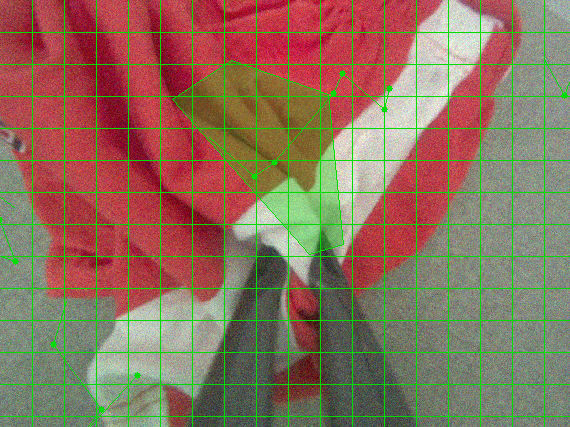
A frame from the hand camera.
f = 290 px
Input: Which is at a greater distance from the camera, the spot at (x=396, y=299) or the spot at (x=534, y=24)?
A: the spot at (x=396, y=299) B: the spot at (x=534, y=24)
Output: B
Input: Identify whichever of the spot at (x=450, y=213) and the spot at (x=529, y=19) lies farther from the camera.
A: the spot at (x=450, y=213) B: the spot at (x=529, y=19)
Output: B
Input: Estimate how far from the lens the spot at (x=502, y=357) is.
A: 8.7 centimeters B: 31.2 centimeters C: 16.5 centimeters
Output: A
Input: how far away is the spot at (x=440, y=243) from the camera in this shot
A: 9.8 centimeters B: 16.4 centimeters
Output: A
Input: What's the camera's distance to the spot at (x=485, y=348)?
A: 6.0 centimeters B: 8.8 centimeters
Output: B
